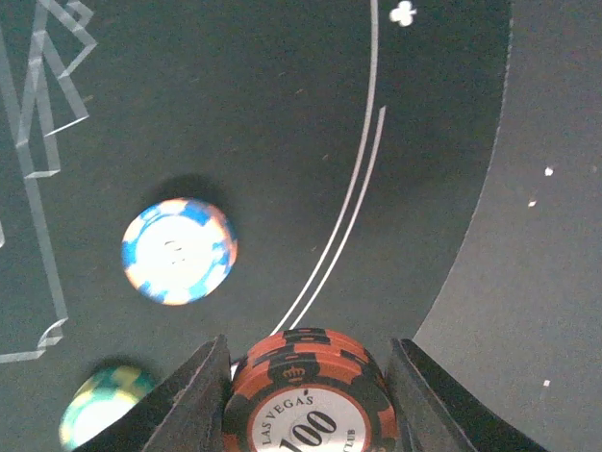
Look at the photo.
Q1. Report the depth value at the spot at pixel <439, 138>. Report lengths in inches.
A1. It's roughly 5.9in from the lens.

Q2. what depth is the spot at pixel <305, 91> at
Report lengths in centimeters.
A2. Estimated at 14.8cm.

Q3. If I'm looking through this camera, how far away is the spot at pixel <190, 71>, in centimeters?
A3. The depth is 14.7cm.

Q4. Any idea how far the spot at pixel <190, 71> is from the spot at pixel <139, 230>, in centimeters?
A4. Close to 6.5cm.

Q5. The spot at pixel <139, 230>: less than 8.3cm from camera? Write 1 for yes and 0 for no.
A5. 0

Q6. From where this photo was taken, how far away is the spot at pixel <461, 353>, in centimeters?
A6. Approximately 16.7cm.

